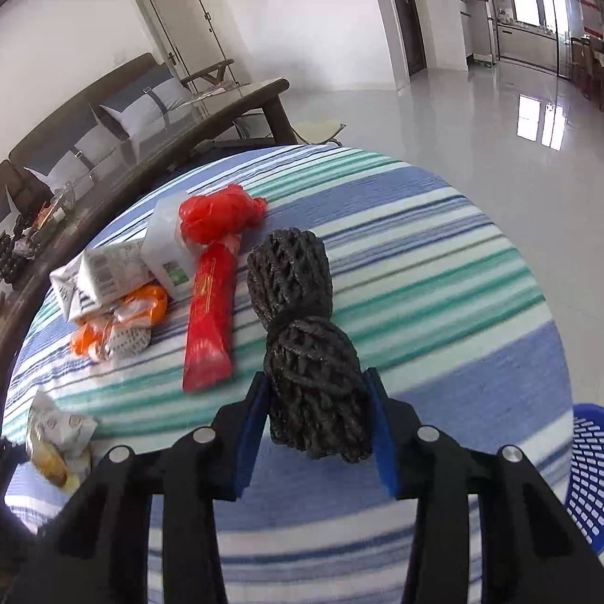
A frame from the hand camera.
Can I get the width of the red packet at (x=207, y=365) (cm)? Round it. 3 centimetres
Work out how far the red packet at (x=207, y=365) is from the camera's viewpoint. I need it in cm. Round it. Roughly 16 centimetres from the viewpoint.
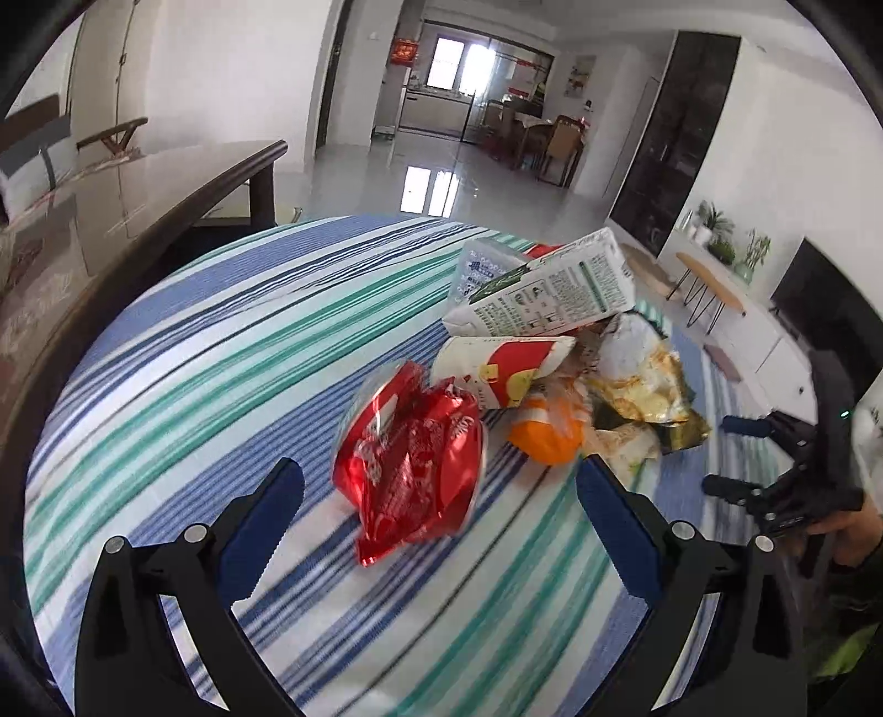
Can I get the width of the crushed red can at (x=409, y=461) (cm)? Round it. 6 centimetres
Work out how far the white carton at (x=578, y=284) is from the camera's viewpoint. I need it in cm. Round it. Roughly 16 centimetres from the viewpoint.
